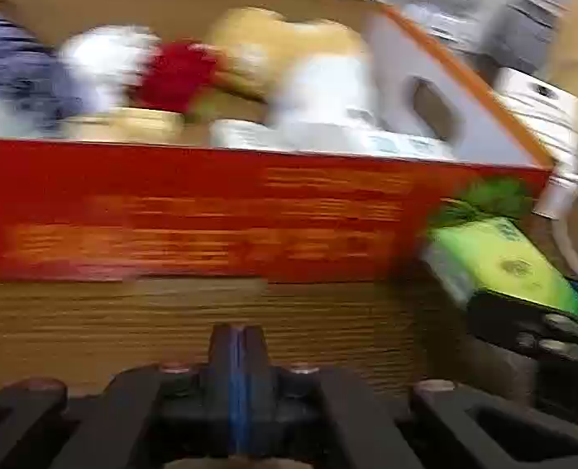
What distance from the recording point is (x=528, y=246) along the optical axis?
0.813 feet

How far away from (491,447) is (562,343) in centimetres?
10.9

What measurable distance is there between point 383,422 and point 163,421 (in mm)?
35

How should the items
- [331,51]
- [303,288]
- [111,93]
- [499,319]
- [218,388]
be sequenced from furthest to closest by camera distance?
[331,51]
[111,93]
[303,288]
[499,319]
[218,388]

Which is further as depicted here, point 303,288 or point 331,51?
point 331,51

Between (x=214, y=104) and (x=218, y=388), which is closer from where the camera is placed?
(x=218, y=388)

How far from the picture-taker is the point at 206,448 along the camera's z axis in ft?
0.31

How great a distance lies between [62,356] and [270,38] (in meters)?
0.24

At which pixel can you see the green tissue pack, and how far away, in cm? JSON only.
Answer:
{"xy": [507, 267], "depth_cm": 23.5}

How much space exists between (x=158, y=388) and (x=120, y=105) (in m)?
0.27

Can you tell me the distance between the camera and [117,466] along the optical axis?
0.07 meters

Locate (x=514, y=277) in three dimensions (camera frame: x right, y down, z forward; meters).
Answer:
(0.089, 0.018, 0.232)

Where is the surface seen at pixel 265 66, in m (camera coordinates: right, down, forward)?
(-0.014, -0.103, 0.368)

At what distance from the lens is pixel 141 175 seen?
206mm

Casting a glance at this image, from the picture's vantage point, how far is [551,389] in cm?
16.4

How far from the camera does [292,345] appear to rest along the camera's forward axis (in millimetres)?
242

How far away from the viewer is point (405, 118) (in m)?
0.39

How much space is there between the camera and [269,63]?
36.7 cm
